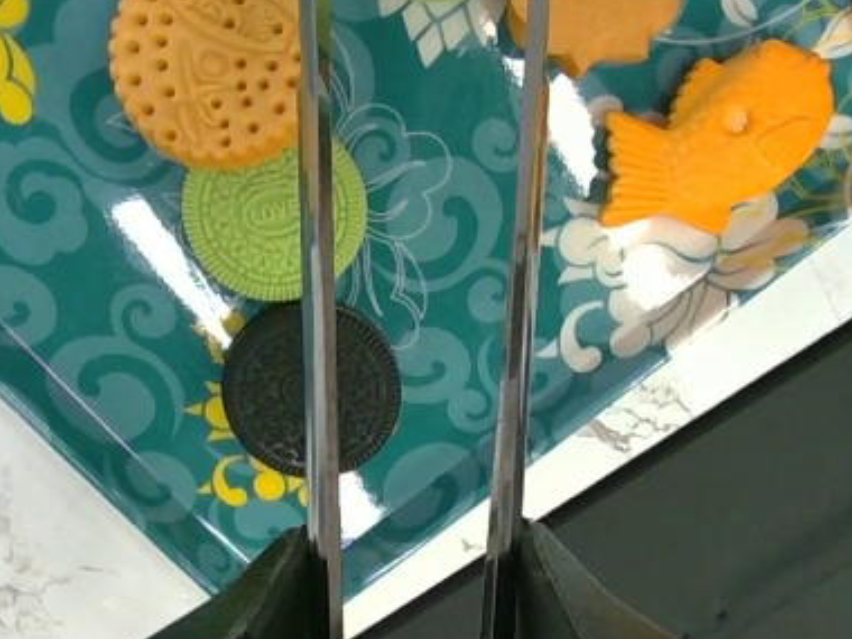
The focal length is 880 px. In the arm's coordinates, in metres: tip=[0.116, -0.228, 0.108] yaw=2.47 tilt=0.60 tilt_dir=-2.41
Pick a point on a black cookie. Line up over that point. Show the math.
Black cookie: at (279, 384)
Spot straight below the gripper: (378, 419)
Offset right in the image: about -0.025 m
Offset up in the image: about 0.011 m
Image right, in the arm's axes = (cos(yaw), sin(yaw)) = (cos(2.47), sin(2.47)) = (-0.783, 0.622)
Image up, in the arm's axes = (-sin(yaw), cos(yaw)) = (-0.622, -0.783)
Move = offset right * image right + offset up * image up = -0.025 * (-0.783, 0.622) + 0.011 * (-0.622, -0.783) = (0.013, -0.024) m
Goal = tip + move = (0.116, -0.228) + (0.013, -0.024) = (0.129, -0.252) m
Distance to move = sqrt(0.013^2 + (-0.024)^2) = 0.027 m
Already lined up (within 0.02 m)? 0.027 >= 0.02, so no
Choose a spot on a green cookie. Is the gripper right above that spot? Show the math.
Green cookie: at (252, 220)
Spot straight below the gripper: (378, 419)
Offset right in the image: about -0.029 m
Offset up in the image: about 0.051 m
Image right, in the arm's axes = (cos(yaw), sin(yaw)) = (cos(2.47), sin(2.47)) = (-0.783, 0.622)
Image up, in the arm's axes = (-sin(yaw), cos(yaw)) = (-0.622, -0.783)
Move = offset right * image right + offset up * image up = -0.029 * (-0.783, 0.622) + 0.051 * (-0.622, -0.783) = (-0.009, -0.058) m
Goal = tip + move = (0.116, -0.228) + (-0.009, -0.058) = (0.107, -0.286) m
Distance to move = sqrt((-0.009)^2 + (-0.058)^2) = 0.059 m
Lined up (within 0.02 m)? 0.059 >= 0.02, so no
